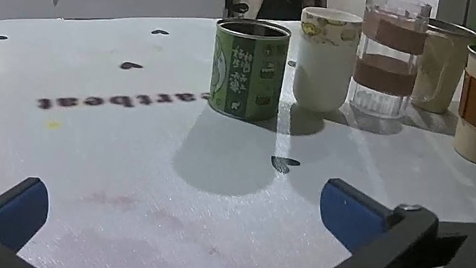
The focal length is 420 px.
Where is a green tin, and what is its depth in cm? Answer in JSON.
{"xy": [251, 49], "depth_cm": 36.4}
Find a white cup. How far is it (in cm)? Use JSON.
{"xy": [331, 34], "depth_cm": 37.5}
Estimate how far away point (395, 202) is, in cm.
27.2
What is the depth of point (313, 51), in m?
0.390
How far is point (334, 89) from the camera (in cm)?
40.3
